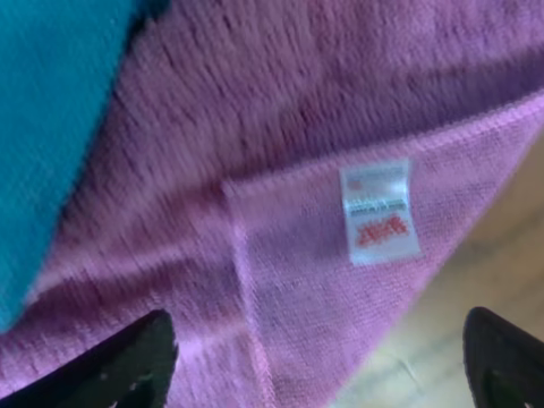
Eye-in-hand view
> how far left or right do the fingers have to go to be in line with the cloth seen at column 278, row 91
Maybe 1 cm left.
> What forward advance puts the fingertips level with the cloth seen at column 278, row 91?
Something like 3 cm.
